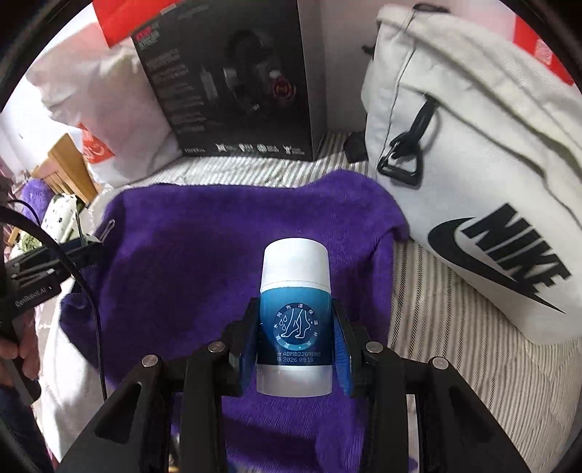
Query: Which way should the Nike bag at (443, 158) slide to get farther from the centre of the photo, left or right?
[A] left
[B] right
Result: [B]
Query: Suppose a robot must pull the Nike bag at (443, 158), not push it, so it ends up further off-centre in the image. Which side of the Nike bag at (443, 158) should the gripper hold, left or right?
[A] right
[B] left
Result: [A]
